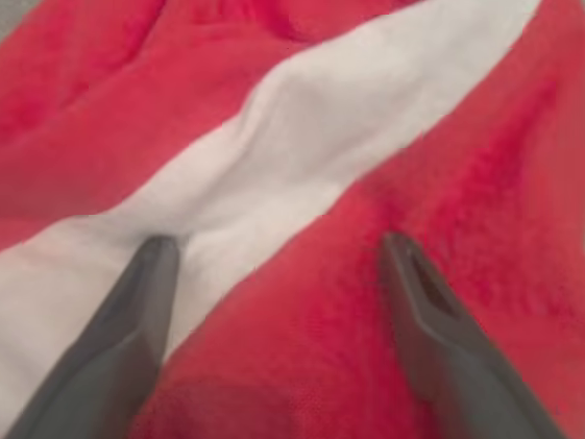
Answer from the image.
In camera coordinates, the spot at pixel (421, 322) has a depth of eighty millimetres.
The distance from the camera to the spot at pixel (443, 327) is seventy-nine millimetres.
A string stretched from the spot at pixel (496, 375) to the spot at pixel (443, 327) would measure ten millimetres.
The camera sees the spot at pixel (53, 415) at a depth of sixty-five millimetres.
The distance between the lens and the spot at pixel (496, 375) is seventy-one millimetres.
